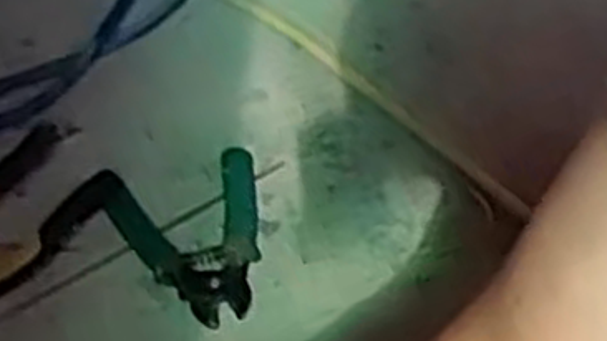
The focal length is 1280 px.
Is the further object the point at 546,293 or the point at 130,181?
the point at 130,181

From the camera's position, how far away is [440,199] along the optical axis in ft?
2.501

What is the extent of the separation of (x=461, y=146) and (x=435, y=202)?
65 mm

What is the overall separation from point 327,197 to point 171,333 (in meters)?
0.141

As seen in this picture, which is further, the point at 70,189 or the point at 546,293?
the point at 70,189

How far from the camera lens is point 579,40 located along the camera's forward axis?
885 millimetres

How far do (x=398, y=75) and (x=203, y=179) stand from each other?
0.161 m

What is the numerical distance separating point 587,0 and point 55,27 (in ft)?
1.291

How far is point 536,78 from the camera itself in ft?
2.823

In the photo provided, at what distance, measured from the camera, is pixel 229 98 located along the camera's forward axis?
815mm

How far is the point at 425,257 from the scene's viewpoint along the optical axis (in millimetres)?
741

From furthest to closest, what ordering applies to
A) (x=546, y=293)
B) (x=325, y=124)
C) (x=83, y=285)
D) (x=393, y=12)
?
(x=393, y=12) → (x=325, y=124) → (x=83, y=285) → (x=546, y=293)

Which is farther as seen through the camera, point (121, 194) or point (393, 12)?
point (393, 12)

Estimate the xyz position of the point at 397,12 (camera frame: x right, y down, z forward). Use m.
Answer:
(0.065, -0.110, 0.896)

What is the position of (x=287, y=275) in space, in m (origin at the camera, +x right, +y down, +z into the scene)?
(-0.009, 0.060, 0.729)

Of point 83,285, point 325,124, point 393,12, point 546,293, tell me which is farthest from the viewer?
point 393,12

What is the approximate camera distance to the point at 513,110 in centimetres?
83.2

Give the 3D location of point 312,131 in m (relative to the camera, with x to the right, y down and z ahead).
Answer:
(0.006, -0.025, 0.813)

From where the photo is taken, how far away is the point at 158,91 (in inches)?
31.87

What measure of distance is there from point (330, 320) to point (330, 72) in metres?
0.203

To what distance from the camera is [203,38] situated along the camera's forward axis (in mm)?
847

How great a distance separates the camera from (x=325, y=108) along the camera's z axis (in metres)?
0.827

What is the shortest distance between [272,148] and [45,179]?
14.2 centimetres
